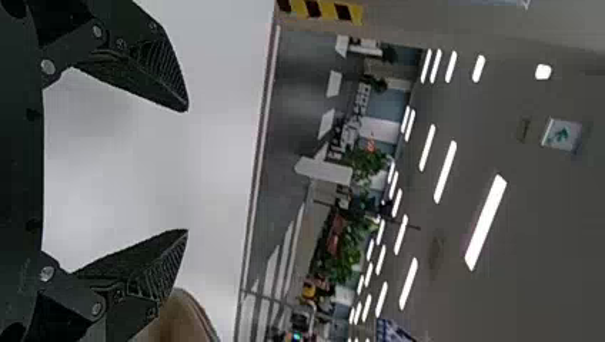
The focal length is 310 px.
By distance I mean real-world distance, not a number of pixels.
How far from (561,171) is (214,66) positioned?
2987mm

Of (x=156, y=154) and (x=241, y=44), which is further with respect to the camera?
(x=241, y=44)

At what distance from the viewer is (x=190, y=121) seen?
13.87 inches

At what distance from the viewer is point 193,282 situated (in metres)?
0.46

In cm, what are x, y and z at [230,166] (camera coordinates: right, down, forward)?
(-11.6, -0.6, 49.8)

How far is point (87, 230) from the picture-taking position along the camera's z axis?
238mm

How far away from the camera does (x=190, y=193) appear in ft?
1.28

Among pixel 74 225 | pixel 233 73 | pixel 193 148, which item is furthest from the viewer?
pixel 233 73

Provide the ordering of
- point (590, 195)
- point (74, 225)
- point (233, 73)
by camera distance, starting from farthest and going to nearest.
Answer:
1. point (590, 195)
2. point (233, 73)
3. point (74, 225)

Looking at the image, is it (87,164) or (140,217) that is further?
(140,217)

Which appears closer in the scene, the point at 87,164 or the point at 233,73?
the point at 87,164

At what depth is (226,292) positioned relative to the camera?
0.64 m

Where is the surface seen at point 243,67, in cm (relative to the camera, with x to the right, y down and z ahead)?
(-8.9, -15.3, 46.2)

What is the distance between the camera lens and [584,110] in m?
2.33

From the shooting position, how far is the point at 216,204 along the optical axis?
47.9 centimetres

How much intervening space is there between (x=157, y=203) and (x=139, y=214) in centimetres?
2.9

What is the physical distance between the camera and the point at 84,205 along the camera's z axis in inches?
9.10

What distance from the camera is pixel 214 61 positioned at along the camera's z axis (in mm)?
378

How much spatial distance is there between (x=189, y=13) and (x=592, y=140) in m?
2.89

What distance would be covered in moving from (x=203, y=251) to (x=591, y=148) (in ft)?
9.24

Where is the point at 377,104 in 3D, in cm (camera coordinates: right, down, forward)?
(173.4, -151.0, 716.4)

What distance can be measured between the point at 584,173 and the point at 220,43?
2819mm

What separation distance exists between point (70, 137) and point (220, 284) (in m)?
0.45
